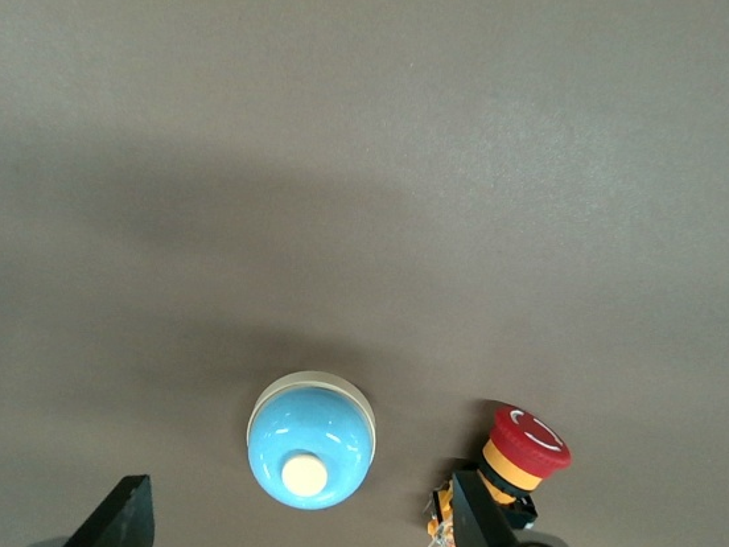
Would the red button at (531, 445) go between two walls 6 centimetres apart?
Yep
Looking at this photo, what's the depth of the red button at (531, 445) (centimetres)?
About 22.4 centimetres
